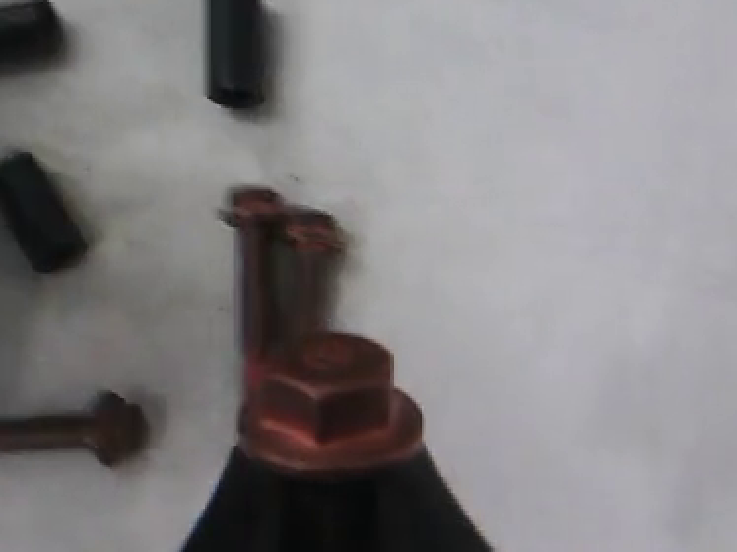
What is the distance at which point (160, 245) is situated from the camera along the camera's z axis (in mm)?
301

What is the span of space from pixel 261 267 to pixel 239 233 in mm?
14

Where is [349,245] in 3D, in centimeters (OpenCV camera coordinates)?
(-0.6, -0.9, 29.0)

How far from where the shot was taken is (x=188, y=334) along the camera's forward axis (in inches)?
11.57

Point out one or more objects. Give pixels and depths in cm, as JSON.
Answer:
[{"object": "copper bolt", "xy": [324, 399], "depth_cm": 9.5}]

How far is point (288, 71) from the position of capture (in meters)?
0.303

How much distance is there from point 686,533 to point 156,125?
195 millimetres

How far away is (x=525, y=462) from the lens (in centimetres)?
26.9

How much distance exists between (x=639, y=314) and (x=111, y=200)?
16.4 centimetres

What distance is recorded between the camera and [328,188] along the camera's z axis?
29.4cm

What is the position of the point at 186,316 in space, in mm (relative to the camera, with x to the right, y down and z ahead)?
(-56, 12, 295)

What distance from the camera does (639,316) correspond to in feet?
0.888

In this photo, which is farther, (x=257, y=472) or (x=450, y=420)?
(x=450, y=420)

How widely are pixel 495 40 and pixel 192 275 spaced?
11.7cm

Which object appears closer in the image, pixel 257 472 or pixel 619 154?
pixel 257 472

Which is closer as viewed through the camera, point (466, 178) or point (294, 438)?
point (294, 438)

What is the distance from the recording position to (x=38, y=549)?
0.955 ft

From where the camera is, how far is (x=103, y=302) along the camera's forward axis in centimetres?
30.1
